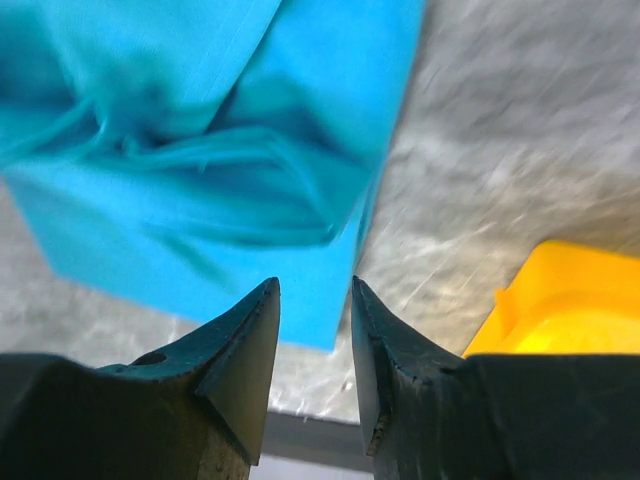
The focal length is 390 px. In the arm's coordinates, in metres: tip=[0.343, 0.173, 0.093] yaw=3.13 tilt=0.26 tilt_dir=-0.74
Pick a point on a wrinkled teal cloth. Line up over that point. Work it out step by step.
Wrinkled teal cloth: at (196, 144)
Where the gripper would land: (331, 232)
Gap right in the image ≈ -0.060 m
Gap up in the image ≈ 0.033 m
Image right, in the arm's axes = (cos(yaw), sin(yaw)) = (cos(3.13), sin(3.13)) = (-1.000, 0.012)
Image up, in the arm's axes = (-sin(yaw), cos(yaw)) = (-0.012, -1.000)
Move = gap right × image right + gap up × image up = -0.060 × (-1.000, 0.012) + 0.033 × (-0.012, -1.000) = (0.060, -0.034) m
Target = tip + move = (0.343, 0.173) + (0.060, -0.034) = (0.403, 0.139) m
Length of the move = √(0.060² + (-0.034)²) = 0.069 m
Lined up before moving (within 0.02 m)? 0.069 ≥ 0.02, so no
